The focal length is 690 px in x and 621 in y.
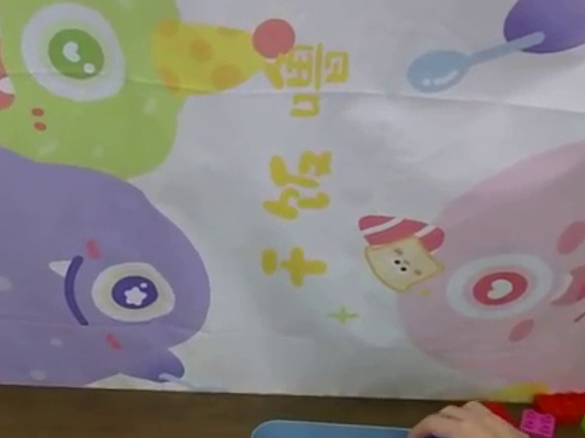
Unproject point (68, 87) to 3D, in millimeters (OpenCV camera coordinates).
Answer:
(-173, -111, 534)

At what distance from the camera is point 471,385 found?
733mm

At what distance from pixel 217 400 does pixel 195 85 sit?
42.0 centimetres

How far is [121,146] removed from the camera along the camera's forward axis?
22.04 inches

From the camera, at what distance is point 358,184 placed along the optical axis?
1.873 feet

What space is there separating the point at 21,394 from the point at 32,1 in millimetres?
472

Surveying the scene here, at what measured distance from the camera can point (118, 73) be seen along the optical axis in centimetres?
52.5

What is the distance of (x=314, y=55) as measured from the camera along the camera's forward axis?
511 millimetres

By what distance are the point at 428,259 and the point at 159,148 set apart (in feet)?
0.820

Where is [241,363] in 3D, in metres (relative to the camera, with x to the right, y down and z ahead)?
(-0.054, 0.170, 0.711)

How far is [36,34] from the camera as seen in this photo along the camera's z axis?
513 mm

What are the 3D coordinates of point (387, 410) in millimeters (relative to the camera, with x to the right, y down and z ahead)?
(105, 238, 754)

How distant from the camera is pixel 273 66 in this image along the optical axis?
0.508 meters

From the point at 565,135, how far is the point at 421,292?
192 mm

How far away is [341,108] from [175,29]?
0.137 m

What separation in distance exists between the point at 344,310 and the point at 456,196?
0.164 m

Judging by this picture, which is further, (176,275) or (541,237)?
(176,275)

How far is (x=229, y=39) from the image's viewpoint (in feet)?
1.625

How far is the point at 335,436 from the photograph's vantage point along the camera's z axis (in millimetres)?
665
